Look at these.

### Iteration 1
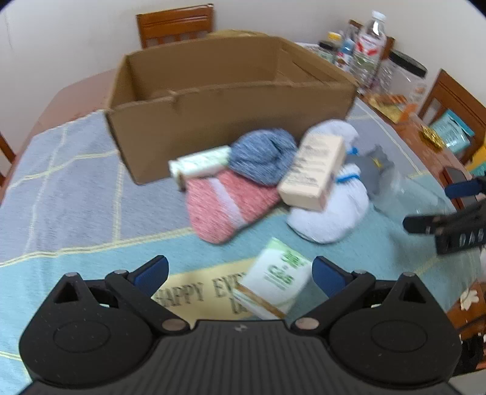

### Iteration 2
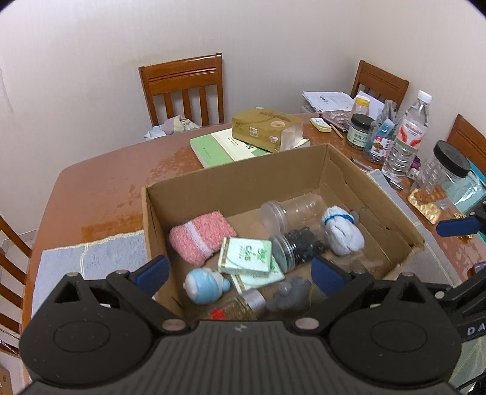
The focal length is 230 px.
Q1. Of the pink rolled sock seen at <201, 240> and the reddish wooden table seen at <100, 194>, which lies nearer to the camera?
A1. the pink rolled sock

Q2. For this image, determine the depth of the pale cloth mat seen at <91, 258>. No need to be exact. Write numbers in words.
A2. twelve inches

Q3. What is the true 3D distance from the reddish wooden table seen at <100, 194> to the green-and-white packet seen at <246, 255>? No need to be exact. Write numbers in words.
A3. fourteen inches

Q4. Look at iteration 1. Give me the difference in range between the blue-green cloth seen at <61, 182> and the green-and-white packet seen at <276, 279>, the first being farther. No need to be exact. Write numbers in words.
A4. three inches

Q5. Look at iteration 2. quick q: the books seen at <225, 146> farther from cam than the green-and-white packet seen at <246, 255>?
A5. yep

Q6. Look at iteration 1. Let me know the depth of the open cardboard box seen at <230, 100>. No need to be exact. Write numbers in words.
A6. eight inches

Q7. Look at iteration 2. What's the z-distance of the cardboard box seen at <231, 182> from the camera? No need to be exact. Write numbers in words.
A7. twelve inches

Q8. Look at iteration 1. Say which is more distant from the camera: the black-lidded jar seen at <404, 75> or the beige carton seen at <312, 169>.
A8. the black-lidded jar

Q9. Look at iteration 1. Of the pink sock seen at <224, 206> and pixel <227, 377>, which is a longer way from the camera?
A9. the pink sock seen at <224, 206>

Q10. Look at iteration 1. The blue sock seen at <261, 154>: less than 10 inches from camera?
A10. yep

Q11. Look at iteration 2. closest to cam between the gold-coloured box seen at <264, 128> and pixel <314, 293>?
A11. pixel <314, 293>

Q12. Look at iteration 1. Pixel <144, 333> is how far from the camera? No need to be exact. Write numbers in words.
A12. two inches

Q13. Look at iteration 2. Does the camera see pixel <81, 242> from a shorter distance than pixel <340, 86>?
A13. yep

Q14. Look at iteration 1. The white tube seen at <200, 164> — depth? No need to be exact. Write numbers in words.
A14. eight inches

